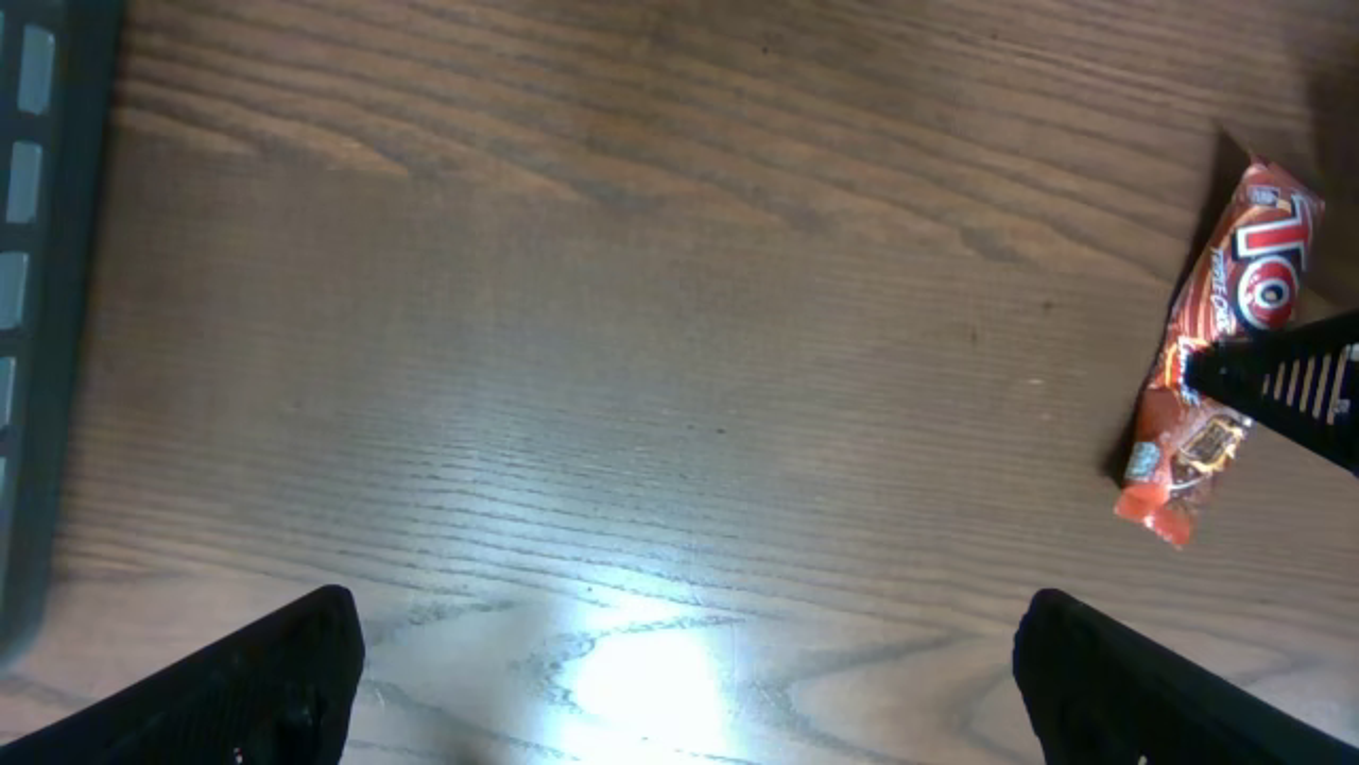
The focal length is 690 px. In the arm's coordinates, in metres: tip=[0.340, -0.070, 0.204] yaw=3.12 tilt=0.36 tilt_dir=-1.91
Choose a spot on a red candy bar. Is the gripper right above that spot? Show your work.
Red candy bar: at (1239, 294)
Spot straight below the gripper: (625, 405)
Gap right in the image ≈ 0.278 m
Gap up in the image ≈ 0.053 m
Image right, in the arm's axes = (cos(yaw), sin(yaw)) = (cos(3.12), sin(3.12)) = (-1.000, 0.022)
Image up, in the arm's axes = (-sin(yaw), cos(yaw)) = (-0.022, -1.000)
Move = gap right × image right + gap up × image up = 0.278 × (-1.000, 0.022) + 0.053 × (-0.022, -1.000) = (-0.279, -0.047) m
Goal = tip + move = (0.340, -0.070) + (-0.279, -0.047) = (0.061, -0.117) m
Length of the move = √((-0.279)² + (-0.047)²) = 0.283 m
Lined up (within 0.02 m)? 0.283 ≥ 0.02, so no
